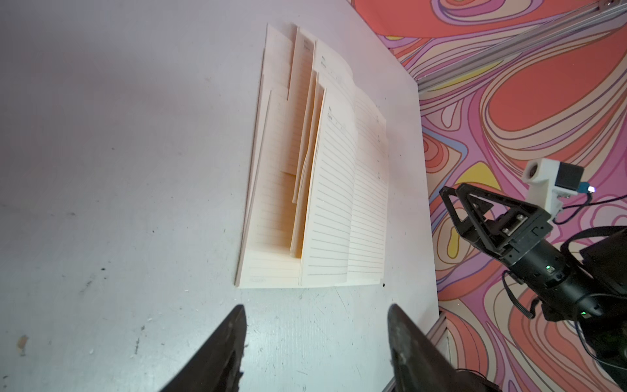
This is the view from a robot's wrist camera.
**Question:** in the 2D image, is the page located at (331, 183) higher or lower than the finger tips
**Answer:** Higher.

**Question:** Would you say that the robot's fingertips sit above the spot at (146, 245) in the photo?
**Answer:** No.

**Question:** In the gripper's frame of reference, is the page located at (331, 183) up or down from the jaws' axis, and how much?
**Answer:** 0.022 m down.

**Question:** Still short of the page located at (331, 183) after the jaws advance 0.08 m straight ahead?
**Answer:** Yes.

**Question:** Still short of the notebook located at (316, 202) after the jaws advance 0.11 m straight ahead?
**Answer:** Yes.

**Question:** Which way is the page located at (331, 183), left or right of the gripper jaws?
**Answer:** right

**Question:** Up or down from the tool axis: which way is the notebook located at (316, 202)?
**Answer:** Down.

